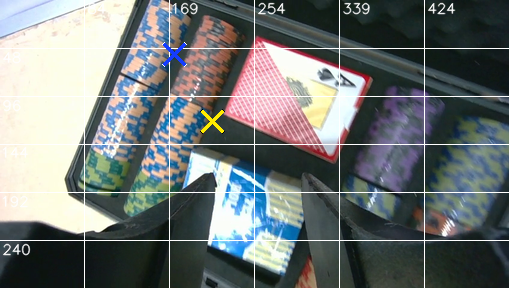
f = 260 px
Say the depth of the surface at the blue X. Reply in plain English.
The range from the camera to the surface at the blue X is 21.9 cm.
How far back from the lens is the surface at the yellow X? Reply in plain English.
The distance between the lens and the surface at the yellow X is 21.3 cm.
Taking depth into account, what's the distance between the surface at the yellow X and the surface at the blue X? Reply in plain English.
A straight line from the surface at the yellow X to the surface at the blue X would be 6.6 cm long.
